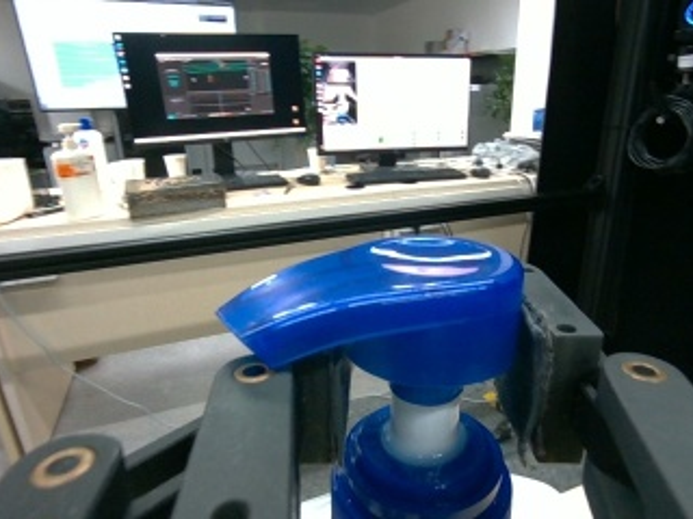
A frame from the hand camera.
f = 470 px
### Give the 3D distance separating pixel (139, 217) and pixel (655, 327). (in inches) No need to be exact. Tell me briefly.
A string stretched from pixel (139, 217) to pixel (655, 327) would measure 58 inches.

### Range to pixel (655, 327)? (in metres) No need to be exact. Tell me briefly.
From where the picture was taken, pixel (655, 327) is about 1.26 metres away.

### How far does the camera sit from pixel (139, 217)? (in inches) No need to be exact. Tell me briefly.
Relative to the camera, pixel (139, 217) sits at a depth of 52 inches.

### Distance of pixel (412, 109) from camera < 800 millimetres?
No.

